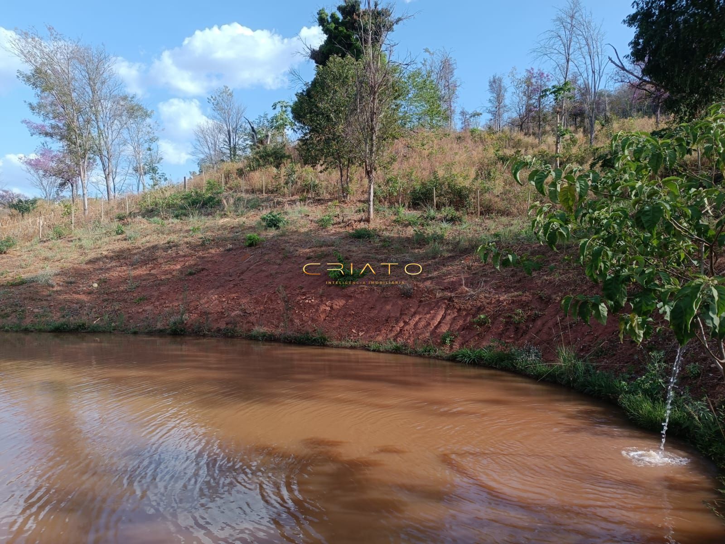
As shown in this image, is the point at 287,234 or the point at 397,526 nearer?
the point at 397,526

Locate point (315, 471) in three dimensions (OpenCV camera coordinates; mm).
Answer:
(-447, 1898, 4418)

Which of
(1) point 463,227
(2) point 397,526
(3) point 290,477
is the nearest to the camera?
(2) point 397,526

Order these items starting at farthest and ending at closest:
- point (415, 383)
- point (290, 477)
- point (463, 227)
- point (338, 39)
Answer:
point (338, 39)
point (463, 227)
point (415, 383)
point (290, 477)

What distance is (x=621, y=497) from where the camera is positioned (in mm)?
3969

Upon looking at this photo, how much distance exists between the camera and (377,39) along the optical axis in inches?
658

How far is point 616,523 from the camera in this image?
3607 mm

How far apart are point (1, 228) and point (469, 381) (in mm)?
25940

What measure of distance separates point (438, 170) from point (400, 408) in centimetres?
1511

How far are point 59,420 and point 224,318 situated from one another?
763cm

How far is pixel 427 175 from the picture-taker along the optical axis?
19953 millimetres

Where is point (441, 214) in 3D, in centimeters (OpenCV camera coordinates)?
(280, -204, 1650)

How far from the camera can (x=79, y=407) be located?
253 inches

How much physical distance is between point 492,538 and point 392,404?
10.8ft

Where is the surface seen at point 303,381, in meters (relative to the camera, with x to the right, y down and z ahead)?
(-1.01, 1.88, 7.95)

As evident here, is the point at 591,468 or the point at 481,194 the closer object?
the point at 591,468

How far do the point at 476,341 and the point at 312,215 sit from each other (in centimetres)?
1104

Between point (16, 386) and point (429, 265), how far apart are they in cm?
937

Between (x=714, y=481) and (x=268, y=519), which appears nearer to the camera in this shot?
(x=268, y=519)

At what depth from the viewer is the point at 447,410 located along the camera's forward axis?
20.8 ft

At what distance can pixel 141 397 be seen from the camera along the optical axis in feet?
22.8

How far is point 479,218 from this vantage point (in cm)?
1616

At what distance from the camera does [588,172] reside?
3551mm
